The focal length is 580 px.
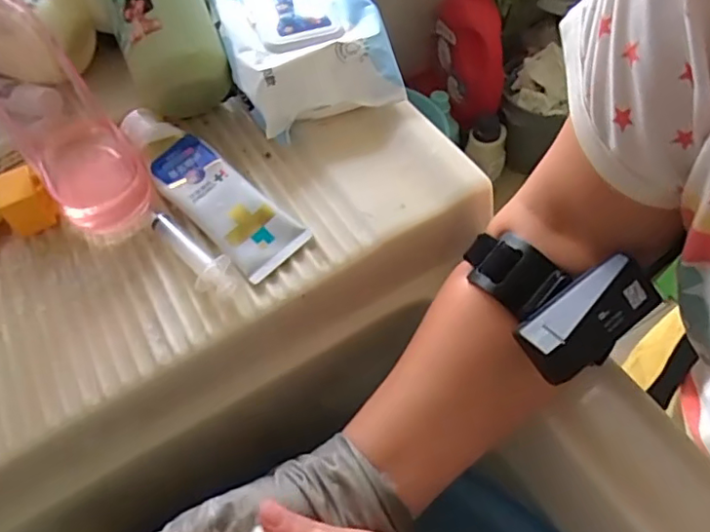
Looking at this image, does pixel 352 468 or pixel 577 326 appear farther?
pixel 352 468

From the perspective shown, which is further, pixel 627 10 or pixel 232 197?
pixel 232 197

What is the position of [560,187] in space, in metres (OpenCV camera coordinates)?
(0.113, -0.043, 0.315)

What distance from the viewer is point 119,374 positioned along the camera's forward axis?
334 mm

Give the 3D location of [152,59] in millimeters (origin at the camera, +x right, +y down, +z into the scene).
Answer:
(-137, -140, 388)

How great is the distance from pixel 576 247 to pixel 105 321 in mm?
277

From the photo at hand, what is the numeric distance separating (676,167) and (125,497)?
0.363 m

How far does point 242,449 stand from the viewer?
41.7 cm

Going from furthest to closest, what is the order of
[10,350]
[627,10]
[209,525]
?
[10,350] > [209,525] > [627,10]

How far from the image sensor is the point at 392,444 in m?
0.324

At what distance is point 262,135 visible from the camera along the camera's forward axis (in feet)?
1.366

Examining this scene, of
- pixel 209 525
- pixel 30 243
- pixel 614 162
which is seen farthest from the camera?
pixel 30 243

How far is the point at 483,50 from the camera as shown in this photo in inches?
57.57

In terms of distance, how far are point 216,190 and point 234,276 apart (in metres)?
0.067

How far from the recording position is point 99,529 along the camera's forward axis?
0.378m

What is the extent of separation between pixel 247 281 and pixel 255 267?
0.010m

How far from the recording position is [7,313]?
14.37 inches

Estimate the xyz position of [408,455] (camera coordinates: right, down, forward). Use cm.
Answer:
(2.9, 10.1, 31.9)

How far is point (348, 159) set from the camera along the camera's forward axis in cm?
40.6

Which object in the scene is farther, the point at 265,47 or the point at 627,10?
the point at 265,47

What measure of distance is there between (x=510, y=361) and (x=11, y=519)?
29.0 cm

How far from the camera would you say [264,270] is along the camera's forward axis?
35.9cm

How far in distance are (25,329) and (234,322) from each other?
0.127 meters
